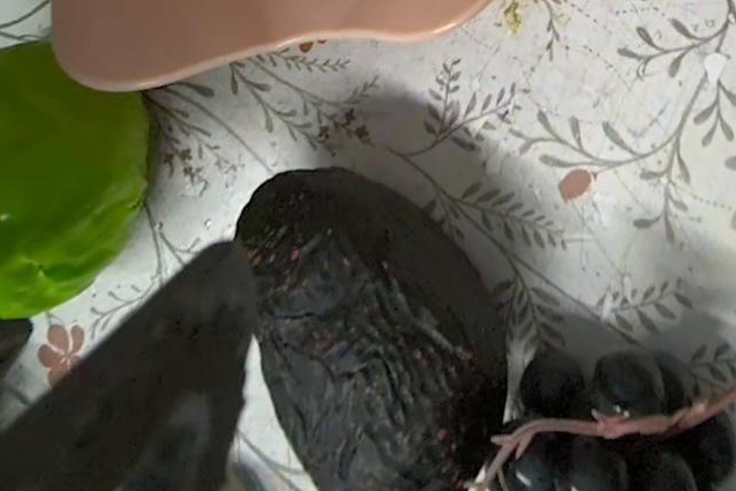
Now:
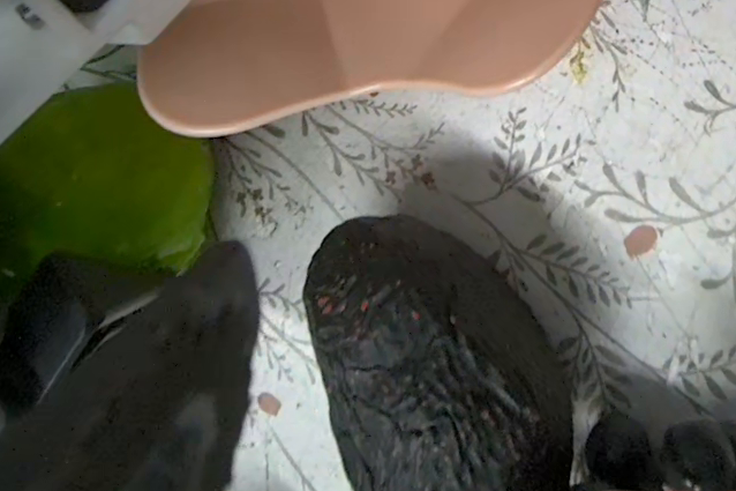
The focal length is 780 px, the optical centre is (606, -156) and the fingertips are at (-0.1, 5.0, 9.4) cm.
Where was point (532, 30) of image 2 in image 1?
out of view
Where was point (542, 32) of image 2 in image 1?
out of view
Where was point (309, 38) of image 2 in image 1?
out of view
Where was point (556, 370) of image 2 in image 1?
[491, 312]
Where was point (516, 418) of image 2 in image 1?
[448, 356]
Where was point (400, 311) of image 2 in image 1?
[331, 259]
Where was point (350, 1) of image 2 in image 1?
out of view
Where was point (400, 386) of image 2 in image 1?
[332, 331]
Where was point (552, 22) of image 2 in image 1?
out of view
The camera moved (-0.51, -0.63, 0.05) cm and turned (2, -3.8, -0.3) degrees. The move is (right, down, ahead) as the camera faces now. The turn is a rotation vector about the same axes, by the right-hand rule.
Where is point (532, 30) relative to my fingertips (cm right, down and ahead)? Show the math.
In image 1: out of view, so can't triangulate
Depth ≈ 19.9 cm
Right of the camera ≈ -1.9 cm
Down from the camera ≈ 4.5 cm
Offset = (right, down, depth) − fingertips = (-1.9, 4.5, 19.9) − (-0.1, 5.0, 9.4) = (-1.8, -0.5, 10.5) cm
Is that point where the fingertips would close? no
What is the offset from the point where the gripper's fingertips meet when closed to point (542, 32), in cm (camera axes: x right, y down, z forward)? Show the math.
In image 1: out of view, so can't triangulate
Depth ≈ 19.5 cm
Right of the camera ≈ -1.6 cm
Down from the camera ≈ 4.4 cm
Offset = (right, down, depth) − fingertips = (-1.6, 4.4, 19.5) − (-0.1, 5.0, 9.4) = (-1.5, -0.6, 10.1) cm
Is that point where the fingertips would close? no
